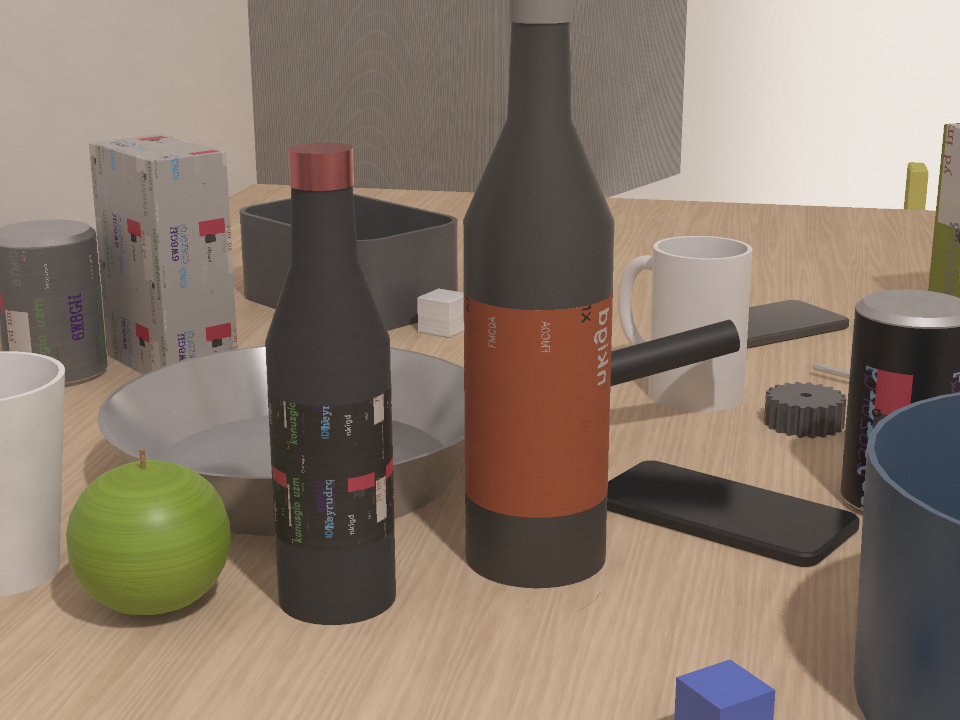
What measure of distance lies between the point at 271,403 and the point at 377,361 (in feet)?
0.18

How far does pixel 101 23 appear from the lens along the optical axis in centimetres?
134.4

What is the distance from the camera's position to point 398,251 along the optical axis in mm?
1172

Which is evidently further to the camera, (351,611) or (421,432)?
(421,432)

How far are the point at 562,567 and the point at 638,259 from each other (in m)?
0.34

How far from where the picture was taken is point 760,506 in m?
0.83

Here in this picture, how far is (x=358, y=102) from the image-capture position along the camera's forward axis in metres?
4.12

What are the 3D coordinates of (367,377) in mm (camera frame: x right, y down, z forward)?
(-53, 8, 685)

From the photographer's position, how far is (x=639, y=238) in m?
1.48

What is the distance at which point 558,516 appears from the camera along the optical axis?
0.74m

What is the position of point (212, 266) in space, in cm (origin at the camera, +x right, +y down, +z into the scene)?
(-19.3, -6.8, 105.1)

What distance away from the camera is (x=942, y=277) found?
114.8 cm

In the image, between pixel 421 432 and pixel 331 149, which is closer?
pixel 331 149

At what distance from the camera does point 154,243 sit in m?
1.02

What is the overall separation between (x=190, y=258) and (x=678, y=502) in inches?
16.09

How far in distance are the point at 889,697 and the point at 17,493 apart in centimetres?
42.7

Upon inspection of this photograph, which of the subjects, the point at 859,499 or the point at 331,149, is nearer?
the point at 331,149
